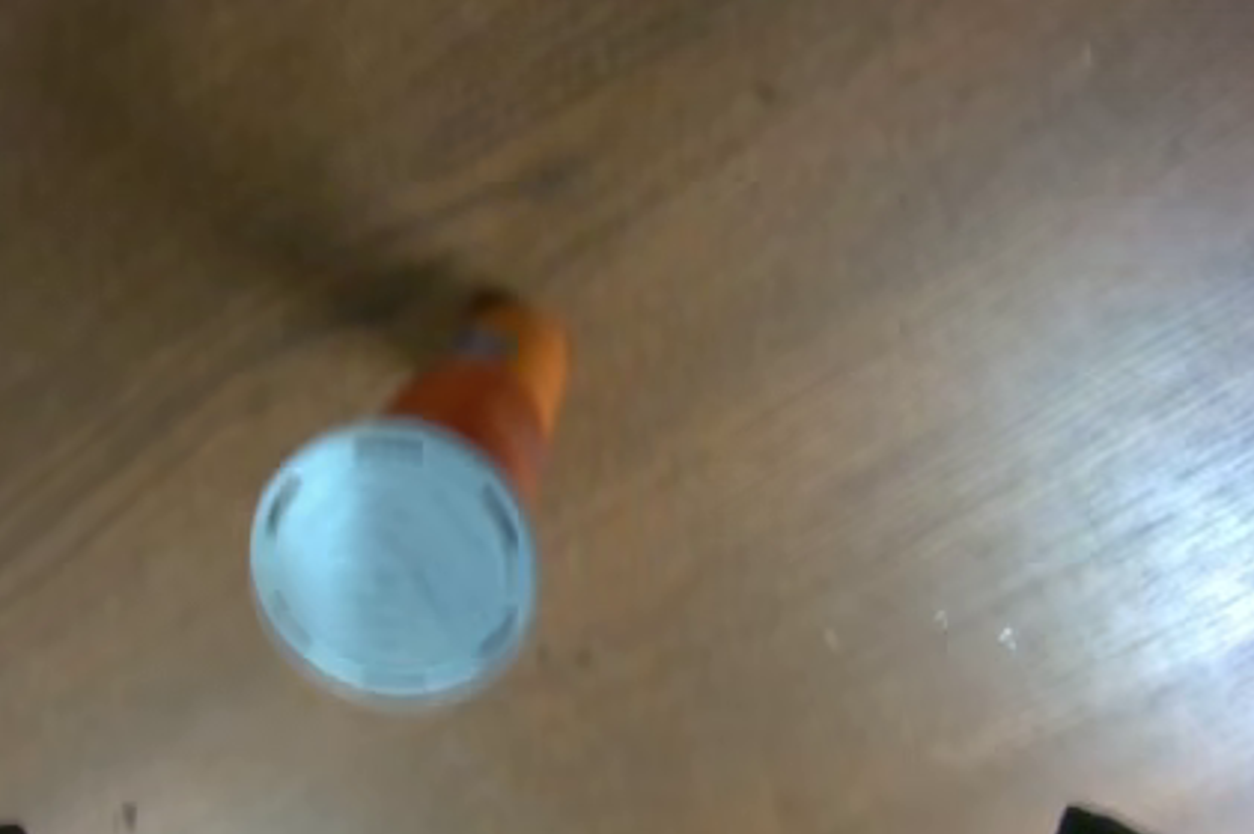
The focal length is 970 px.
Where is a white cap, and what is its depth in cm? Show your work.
Position in the image: (394, 555)
Endpoints: (327, 433), (458, 695)
Size in pixels = sqrt((458 - 327)^2 + (695 - 433)^2) = 293 px
True size: about 3.5 cm
Depth = focal length * true size / size in pixels = 970 * 3.5 / 293 = 11.6 cm
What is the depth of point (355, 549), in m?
0.111
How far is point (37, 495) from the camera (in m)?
0.265
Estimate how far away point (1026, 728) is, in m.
0.259
